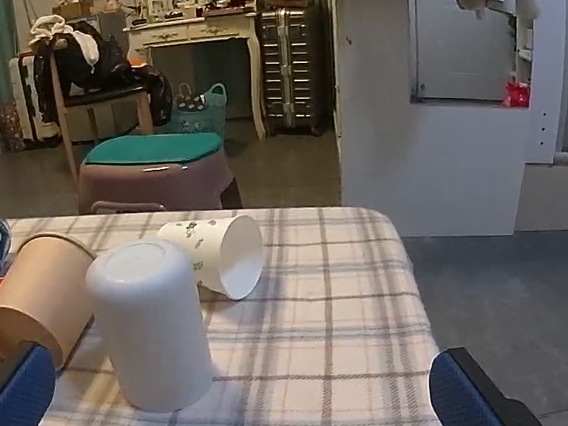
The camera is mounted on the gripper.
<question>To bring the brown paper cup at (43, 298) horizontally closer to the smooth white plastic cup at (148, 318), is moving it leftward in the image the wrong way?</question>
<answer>Yes</answer>
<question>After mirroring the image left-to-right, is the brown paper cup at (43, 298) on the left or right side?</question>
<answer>Right</answer>
